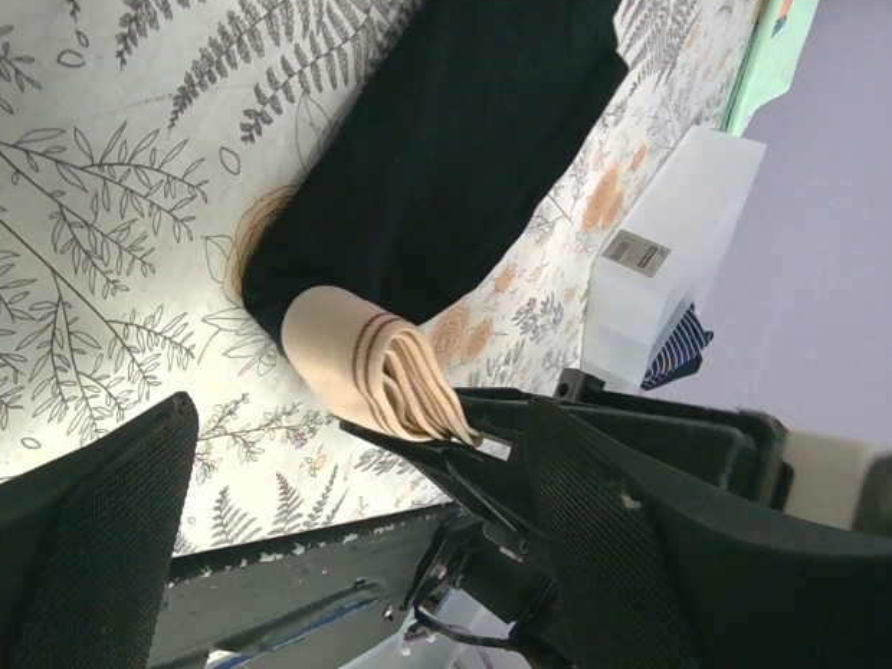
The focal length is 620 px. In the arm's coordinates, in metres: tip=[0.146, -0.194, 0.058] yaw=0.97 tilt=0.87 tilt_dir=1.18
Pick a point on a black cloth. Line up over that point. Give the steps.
Black cloth: pixel (484, 97)
Spot straight below the gripper: (217, 312)
Gap right in the picture ≈ 0.118 m
Gap up in the picture ≈ 0.031 m
Picture right, in the arm's axes = (cos(yaw), sin(yaw)) = (cos(0.97), sin(0.97)) = (0.565, 0.825)
Picture up, in the arm's axes = (-sin(yaw), cos(yaw)) = (-0.825, 0.565)
Move = gap right × picture right + gap up × picture up = 0.118 × (0.565, 0.825) + 0.031 × (-0.825, 0.565) = (0.041, 0.115) m
Target = tip + move = (0.146, -0.194) + (0.041, 0.115) = (0.187, -0.079) m
Length of the move = √(0.041² + 0.115²) = 0.122 m
Already lined up (within 0.02 m)? 0.122 ≥ 0.02, so no
